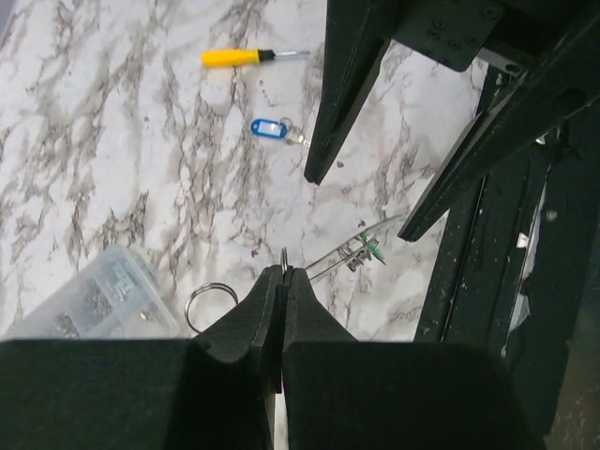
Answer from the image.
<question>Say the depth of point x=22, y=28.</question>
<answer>559 mm.</answer>
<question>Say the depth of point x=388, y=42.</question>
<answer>154 mm.</answer>
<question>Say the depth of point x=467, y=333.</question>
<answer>407 mm.</answer>
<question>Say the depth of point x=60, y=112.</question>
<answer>527 mm.</answer>
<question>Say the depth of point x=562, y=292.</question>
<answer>396 mm.</answer>
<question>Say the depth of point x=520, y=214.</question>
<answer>416 mm.</answer>
